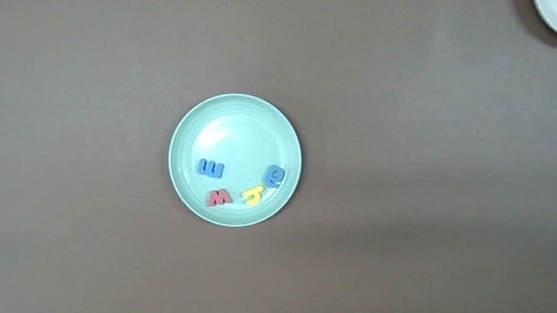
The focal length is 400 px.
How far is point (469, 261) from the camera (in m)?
0.628
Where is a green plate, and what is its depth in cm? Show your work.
Pixel: (235, 160)
Endpoints: (235, 94), (235, 226)
Span in the image = 226 - 94 = 132 px
Actual span ≈ 19.8 cm
Distance from the camera = focal length · actual span / span in the image = 400 · 19.8 / 132 = 60.0 cm
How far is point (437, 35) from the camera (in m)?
0.582
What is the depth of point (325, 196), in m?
0.621
